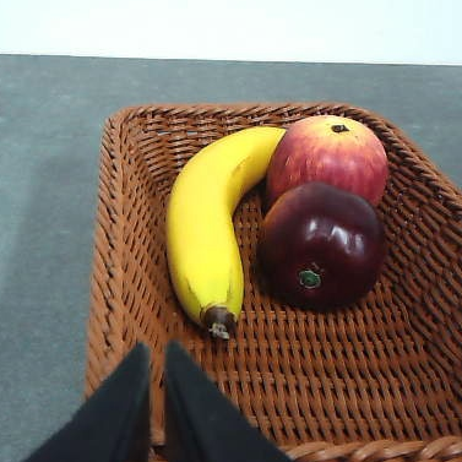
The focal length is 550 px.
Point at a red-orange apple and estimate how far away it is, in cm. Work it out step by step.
Position in the image: (327, 157)
Opposite edges: (271, 158), (388, 161)
Apparent size = sqrt((388 - 271)^2 + (161 - 158)^2) = 117 px
Actual size: about 6.6 cm
Depth = focal length * actual size / apparent size = 550 * 6.6 / 117 = 31.0 cm
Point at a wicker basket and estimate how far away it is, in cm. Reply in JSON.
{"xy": [124, 298], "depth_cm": 22.5}
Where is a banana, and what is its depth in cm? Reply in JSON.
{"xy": [207, 226], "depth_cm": 29.0}
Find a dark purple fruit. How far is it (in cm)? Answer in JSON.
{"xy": [322, 245], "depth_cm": 26.9}
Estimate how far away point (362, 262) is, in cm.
26.8
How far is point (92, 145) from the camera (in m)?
0.485
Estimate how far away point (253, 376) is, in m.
0.257
